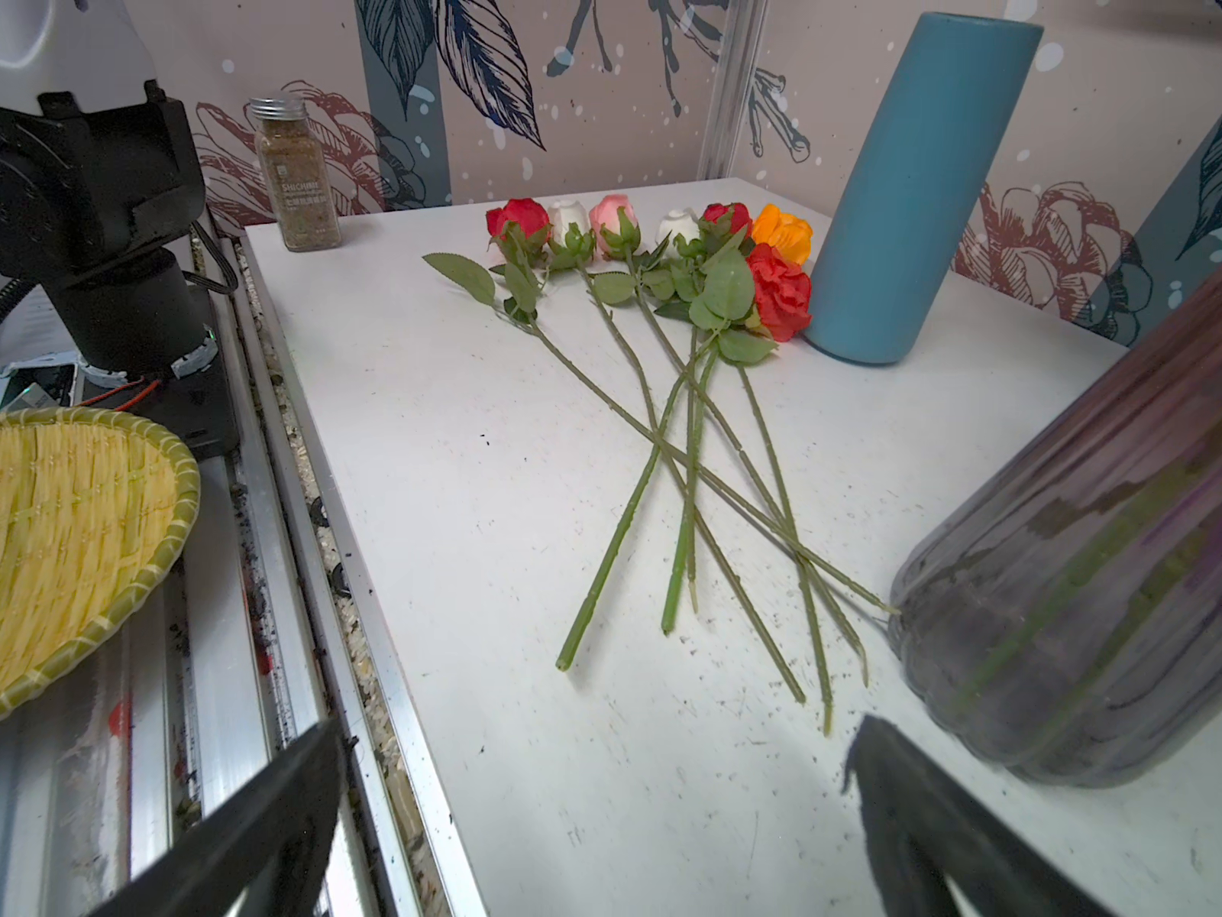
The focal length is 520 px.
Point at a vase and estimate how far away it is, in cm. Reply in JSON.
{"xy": [947, 106], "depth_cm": 32.5}
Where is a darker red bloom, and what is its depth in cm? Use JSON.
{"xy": [783, 288], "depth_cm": 41.5}
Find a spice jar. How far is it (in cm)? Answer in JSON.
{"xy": [290, 154], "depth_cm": 44.5}
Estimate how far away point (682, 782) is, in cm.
19.5
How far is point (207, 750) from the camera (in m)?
0.187
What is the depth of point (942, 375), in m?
0.439
